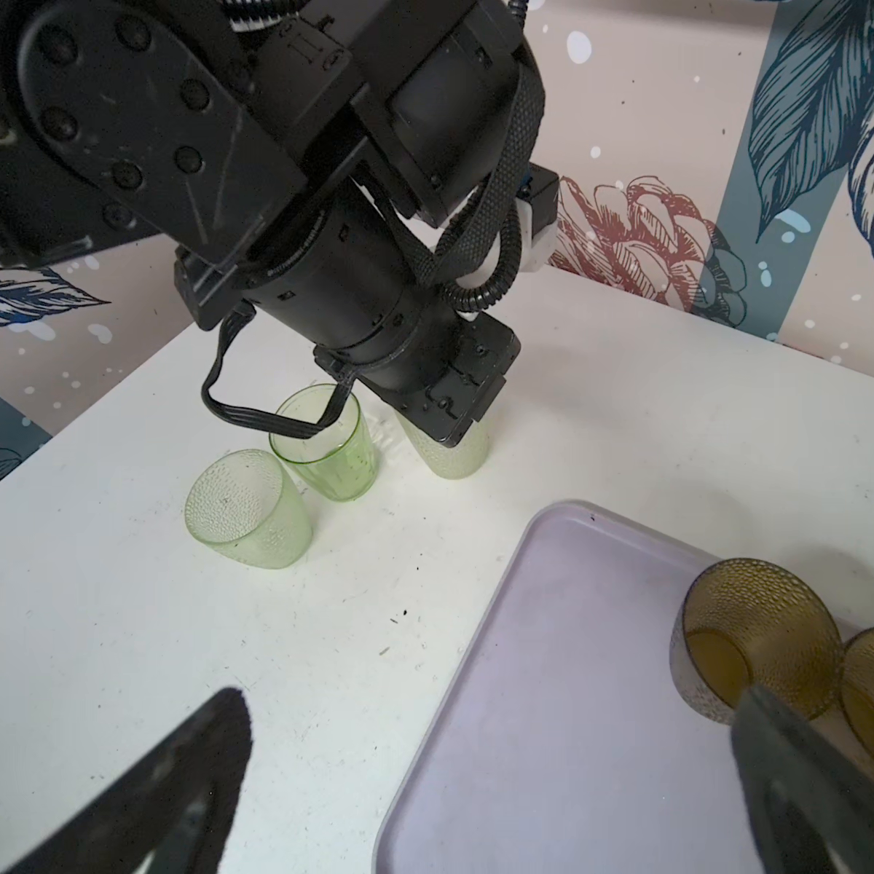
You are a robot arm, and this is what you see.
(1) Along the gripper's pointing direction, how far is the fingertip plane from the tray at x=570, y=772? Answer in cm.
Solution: 12.3cm.
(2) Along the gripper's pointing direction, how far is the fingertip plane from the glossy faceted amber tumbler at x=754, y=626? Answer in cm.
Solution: 15.7cm.
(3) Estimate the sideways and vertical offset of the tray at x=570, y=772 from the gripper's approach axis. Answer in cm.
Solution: 5.1cm right / 23.3cm down.
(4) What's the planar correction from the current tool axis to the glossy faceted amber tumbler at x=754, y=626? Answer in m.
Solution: 0.165m right / 0.152m down.
